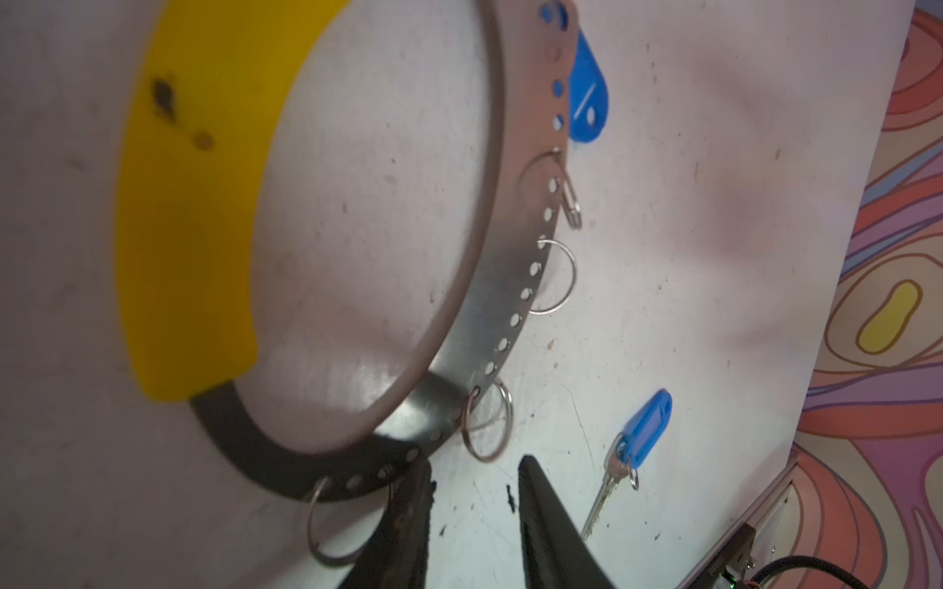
> After exchanging the positions of the rounded yellow plastic segment and the blue tag at (643, 430), would the camera see the blue tag at (643, 430) as the more distant of the two?
no
> From the camera's view, which side of the rounded yellow plastic segment should you push, right or left, to slide it toward the blue tag at (643, 430)?
left
> Is the claim 'the rounded yellow plastic segment is nearer the camera than the blue tag at (643, 430)' false?
no
> In the camera's view, would moving the gripper a little to the left bring it sideways nearer to the blue tag at (643, 430)?
no
